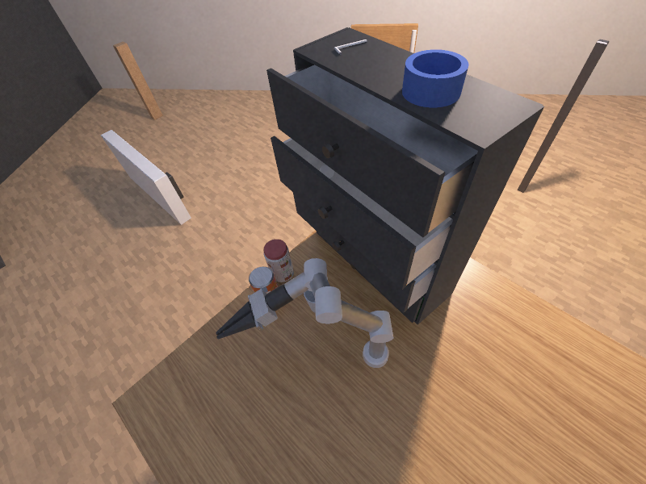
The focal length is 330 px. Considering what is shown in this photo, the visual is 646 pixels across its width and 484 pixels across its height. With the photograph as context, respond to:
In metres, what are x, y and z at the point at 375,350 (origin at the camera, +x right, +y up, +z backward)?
(0.132, -0.270, -0.828)

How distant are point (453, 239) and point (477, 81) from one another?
0.940ft

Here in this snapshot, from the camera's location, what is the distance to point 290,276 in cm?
107.0

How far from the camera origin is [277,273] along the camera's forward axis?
3.378 ft

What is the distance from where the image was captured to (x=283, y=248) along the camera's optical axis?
3.229 ft

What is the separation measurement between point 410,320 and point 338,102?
622mm

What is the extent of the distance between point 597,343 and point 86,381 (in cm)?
216.6

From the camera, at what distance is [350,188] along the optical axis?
0.873 metres

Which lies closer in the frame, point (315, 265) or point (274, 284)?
point (315, 265)

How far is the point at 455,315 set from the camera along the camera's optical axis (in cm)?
97.1

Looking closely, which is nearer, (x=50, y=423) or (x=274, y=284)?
(x=274, y=284)

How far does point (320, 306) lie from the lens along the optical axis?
25.13 inches

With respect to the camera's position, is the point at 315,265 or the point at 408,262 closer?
the point at 408,262

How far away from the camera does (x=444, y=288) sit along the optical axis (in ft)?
2.910

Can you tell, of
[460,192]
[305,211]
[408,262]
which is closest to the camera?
[460,192]

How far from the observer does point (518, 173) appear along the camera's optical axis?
7.903 feet

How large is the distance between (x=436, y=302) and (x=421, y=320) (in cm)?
6.8

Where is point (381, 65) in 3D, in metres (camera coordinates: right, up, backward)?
(0.113, 0.341, -0.643)

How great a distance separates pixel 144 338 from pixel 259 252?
2.626 ft

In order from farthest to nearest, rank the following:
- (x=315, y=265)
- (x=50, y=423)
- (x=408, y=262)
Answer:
(x=50, y=423) → (x=315, y=265) → (x=408, y=262)

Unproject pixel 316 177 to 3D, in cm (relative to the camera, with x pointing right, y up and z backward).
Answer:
(-1.5, 14.0, -71.7)

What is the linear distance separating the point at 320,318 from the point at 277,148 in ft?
1.374

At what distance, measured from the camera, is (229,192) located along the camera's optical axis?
8.206 feet
